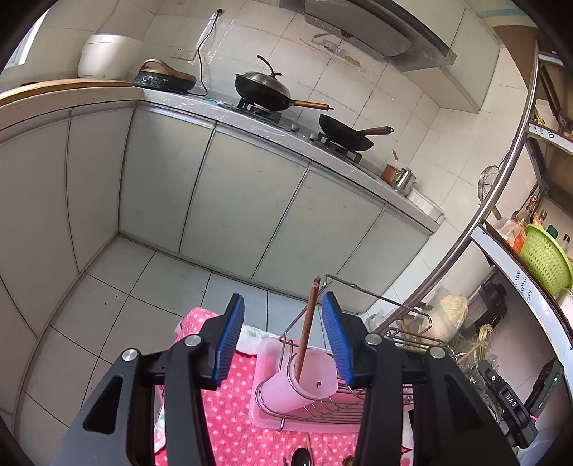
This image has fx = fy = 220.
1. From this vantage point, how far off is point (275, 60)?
I'd say 0.98 m.
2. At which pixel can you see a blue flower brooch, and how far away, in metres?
I don't see a blue flower brooch.
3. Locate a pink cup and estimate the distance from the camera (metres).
(304, 385), 0.20 m
